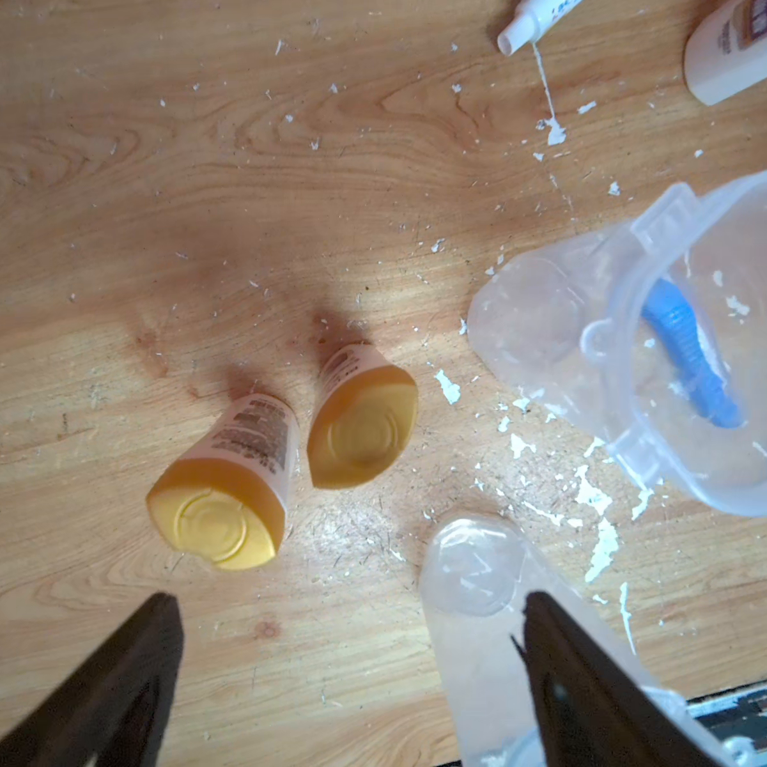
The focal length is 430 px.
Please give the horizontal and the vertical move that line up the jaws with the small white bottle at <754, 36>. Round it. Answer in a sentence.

I'd say 18cm to the right and 13cm up.

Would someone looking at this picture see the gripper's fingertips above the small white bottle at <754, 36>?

No.

